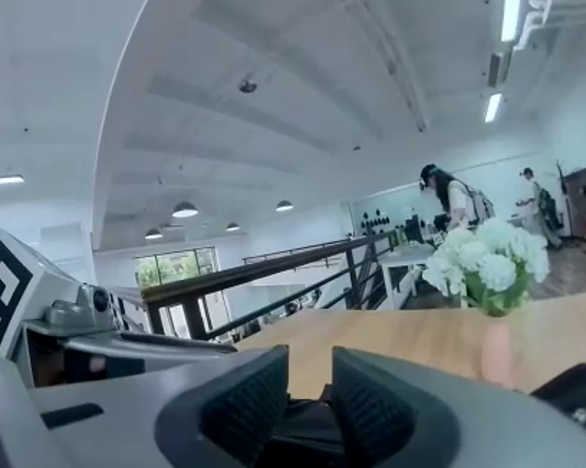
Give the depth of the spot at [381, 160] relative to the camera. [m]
The spot at [381, 160] sits about 5.409 m away.
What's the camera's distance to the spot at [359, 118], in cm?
It's about 428.4 cm away.
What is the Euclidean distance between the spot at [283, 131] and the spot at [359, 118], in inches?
~66.1 in
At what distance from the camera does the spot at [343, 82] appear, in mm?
The camera is 3155 mm from the spot at [343, 82].
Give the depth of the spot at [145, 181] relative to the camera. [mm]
The camera is 4461 mm from the spot at [145, 181].
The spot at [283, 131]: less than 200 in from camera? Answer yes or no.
Yes.
